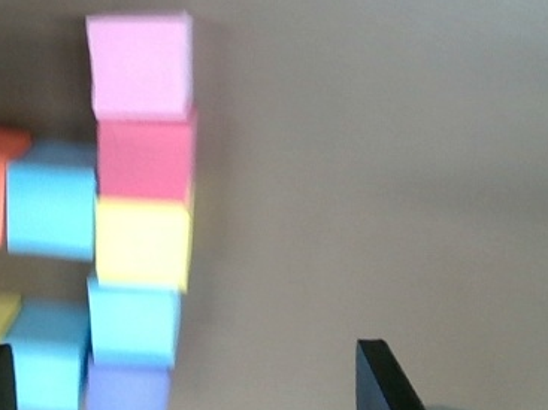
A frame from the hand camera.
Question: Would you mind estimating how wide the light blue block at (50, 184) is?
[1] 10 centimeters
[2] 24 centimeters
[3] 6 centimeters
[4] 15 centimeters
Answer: 3

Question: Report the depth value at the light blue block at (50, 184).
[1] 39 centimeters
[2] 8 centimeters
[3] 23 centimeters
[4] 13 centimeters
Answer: 1

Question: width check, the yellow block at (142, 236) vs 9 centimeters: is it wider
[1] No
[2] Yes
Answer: 1

